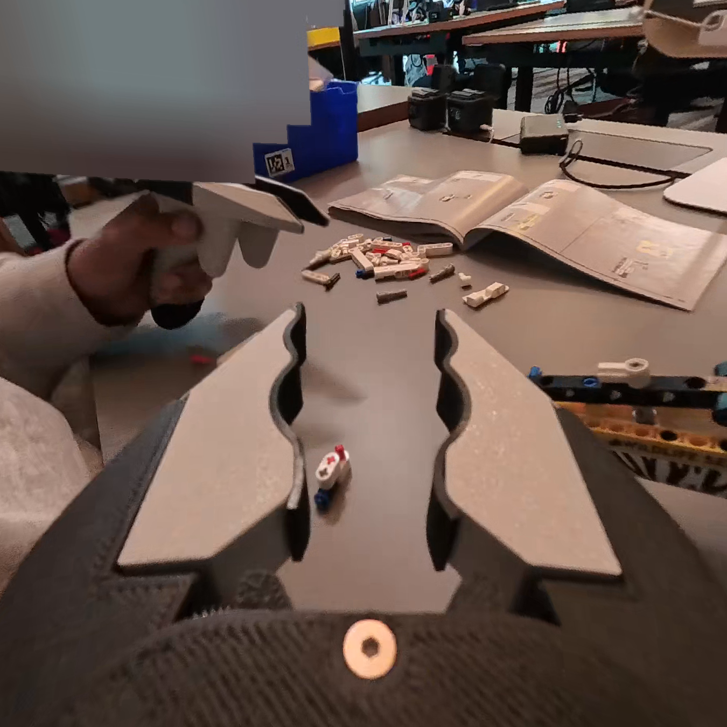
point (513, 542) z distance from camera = 6.6 cm
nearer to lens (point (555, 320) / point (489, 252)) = Point (555, 320)
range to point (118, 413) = 28.2 cm
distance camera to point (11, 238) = 161.5 cm
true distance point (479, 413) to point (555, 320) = 23.1 cm
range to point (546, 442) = 8.3 cm
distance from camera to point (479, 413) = 9.0 cm
